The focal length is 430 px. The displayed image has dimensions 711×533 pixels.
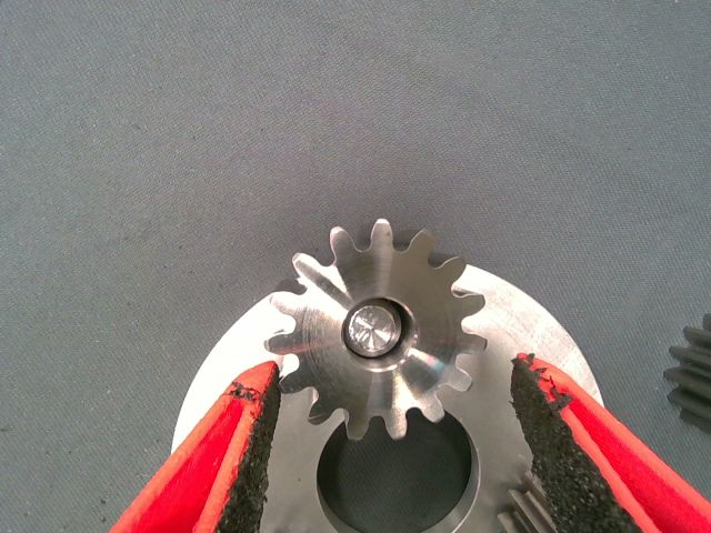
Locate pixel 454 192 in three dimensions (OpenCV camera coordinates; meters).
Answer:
(0.031, -0.023, 0.144)

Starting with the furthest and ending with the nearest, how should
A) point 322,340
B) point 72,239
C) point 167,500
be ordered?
point 72,239, point 322,340, point 167,500

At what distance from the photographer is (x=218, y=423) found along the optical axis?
71mm

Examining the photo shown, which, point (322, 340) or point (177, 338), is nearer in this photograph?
point (322, 340)

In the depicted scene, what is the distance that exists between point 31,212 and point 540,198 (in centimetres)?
16.1

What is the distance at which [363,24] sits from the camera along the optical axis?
0.138m

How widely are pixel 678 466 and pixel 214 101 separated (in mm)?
203

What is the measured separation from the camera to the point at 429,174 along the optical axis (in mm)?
142

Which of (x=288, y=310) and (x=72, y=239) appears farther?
(x=72, y=239)

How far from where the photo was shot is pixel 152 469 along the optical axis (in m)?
0.127

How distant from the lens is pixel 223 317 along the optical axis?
0.131 metres

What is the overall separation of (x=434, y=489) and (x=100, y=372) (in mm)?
110

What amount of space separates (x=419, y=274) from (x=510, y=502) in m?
0.076

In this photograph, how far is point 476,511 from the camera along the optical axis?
12.1 cm

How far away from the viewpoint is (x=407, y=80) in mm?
141

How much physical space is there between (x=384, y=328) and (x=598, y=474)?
4.5 centimetres

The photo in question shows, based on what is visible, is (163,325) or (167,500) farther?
(163,325)

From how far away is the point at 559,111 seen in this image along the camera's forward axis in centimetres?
14.7

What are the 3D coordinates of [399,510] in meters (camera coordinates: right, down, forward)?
(0.012, 0.079, 0.134)

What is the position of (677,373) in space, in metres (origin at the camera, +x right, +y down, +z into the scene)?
(0.113, 0.041, 0.152)

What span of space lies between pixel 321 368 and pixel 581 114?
12.6 centimetres

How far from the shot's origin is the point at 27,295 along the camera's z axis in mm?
124

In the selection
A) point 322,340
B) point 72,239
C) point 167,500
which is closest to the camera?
point 167,500
